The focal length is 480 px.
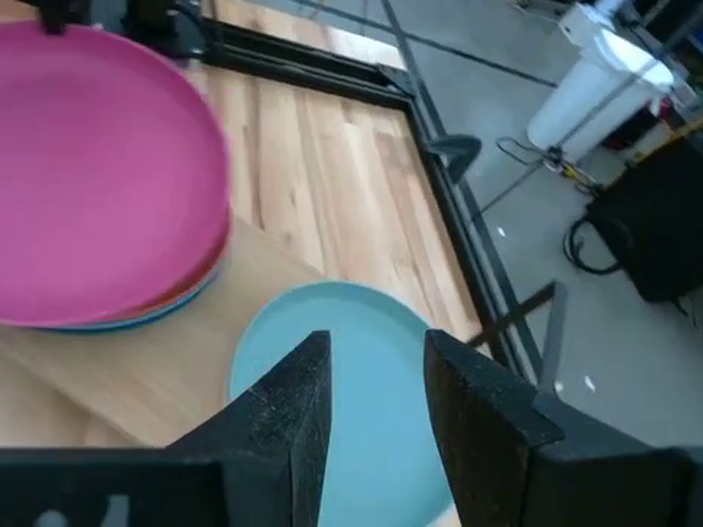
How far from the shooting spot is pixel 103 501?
0.034 metres

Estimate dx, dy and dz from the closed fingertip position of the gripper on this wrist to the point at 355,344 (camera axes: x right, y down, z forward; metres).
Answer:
(-0.005, 0.045, 0.265)

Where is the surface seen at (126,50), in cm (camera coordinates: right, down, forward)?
(-16.1, -15.2, 33.2)

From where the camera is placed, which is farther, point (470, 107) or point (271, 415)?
point (470, 107)

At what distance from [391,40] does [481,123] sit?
2.279 feet

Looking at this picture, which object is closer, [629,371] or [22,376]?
[22,376]

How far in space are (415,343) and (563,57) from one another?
12.792ft

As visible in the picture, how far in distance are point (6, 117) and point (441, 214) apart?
1.506 feet

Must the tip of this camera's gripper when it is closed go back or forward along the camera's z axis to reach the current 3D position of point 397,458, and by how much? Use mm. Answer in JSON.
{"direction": "forward", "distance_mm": 223}

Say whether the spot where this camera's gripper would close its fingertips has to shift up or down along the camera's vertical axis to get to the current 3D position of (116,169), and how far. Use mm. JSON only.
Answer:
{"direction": "up", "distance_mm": 87}

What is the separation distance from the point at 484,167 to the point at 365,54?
1.629m

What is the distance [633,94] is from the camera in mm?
2322

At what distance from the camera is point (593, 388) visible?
1690 millimetres

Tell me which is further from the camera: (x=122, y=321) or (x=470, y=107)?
(x=470, y=107)

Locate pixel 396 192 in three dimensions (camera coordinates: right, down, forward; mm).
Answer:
(56, -89, 598)

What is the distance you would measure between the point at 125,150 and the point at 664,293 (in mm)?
2315

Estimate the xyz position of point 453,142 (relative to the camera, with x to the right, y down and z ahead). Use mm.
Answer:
(140, -167, 657)

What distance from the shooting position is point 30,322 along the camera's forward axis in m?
0.256

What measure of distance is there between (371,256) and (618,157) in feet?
9.733

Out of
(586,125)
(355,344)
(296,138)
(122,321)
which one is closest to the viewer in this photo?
(122,321)

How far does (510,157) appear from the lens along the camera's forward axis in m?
2.413

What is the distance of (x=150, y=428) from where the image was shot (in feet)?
0.959

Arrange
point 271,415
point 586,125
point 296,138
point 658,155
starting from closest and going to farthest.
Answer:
point 271,415 < point 296,138 < point 658,155 < point 586,125

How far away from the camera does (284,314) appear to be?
358mm

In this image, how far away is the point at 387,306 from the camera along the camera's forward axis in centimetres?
39.4

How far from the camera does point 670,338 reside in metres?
2.062

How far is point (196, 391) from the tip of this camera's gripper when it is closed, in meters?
0.245
